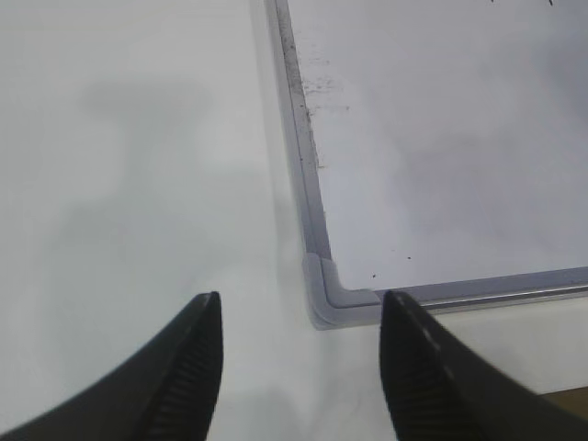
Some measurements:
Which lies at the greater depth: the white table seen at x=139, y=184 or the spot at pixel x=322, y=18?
The spot at pixel x=322, y=18 is the farther one.
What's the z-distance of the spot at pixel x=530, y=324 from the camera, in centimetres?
Depth: 29.3 centimetres.
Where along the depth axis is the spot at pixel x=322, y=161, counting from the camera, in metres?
Depth: 0.326 metres.
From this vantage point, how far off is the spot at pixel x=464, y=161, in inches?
13.1 inches.
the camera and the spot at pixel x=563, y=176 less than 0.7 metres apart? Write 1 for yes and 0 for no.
1
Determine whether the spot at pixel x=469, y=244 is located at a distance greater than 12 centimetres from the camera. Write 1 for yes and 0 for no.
1
